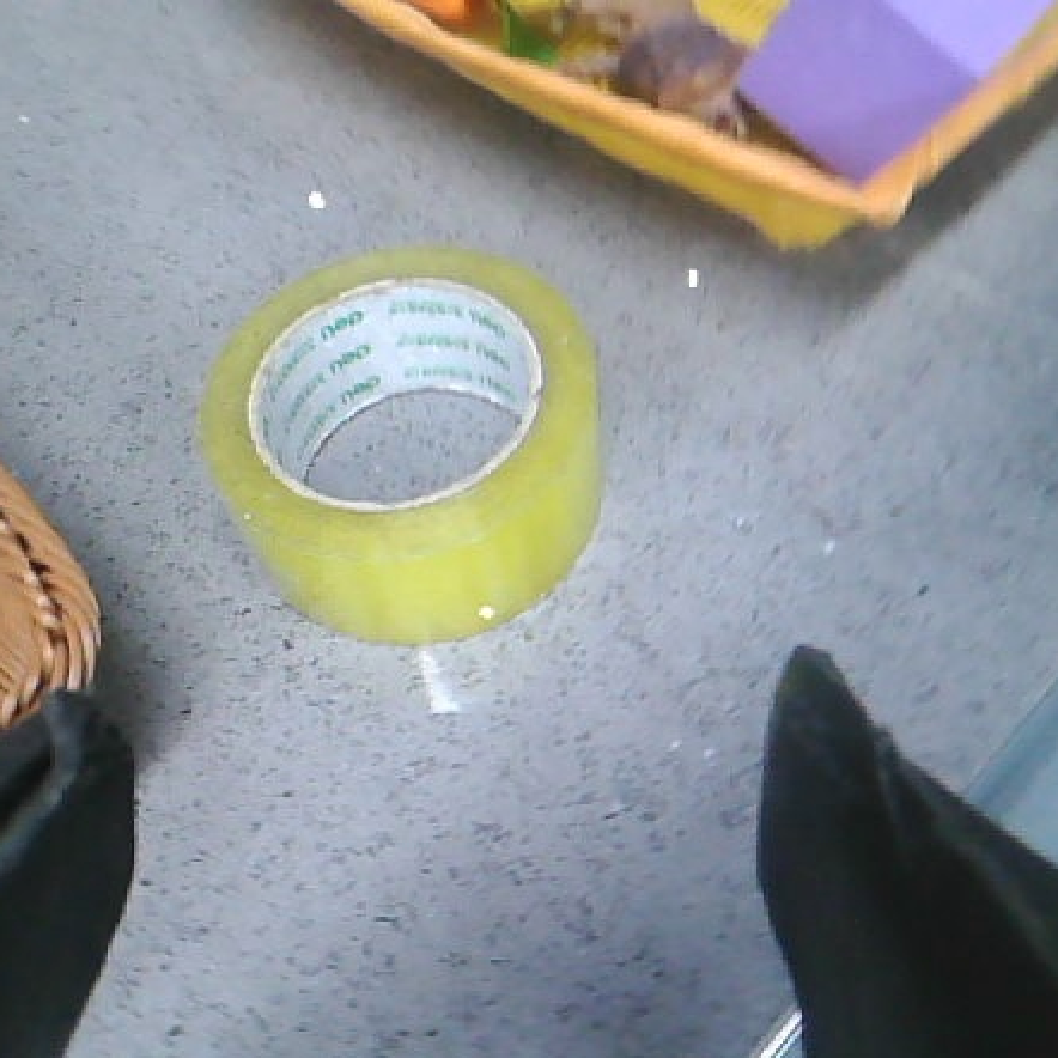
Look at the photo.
Operator: Which side should I shove the purple block at (858,77) from, right or left, so it slides out of the frame across the closer side edge? Answer in JSON.
Robot: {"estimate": "left"}
Operator: Would the purple block at (858,77) be left of centre in a horizontally flipped copy of this image? Answer in JSON.
Robot: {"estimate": "yes"}
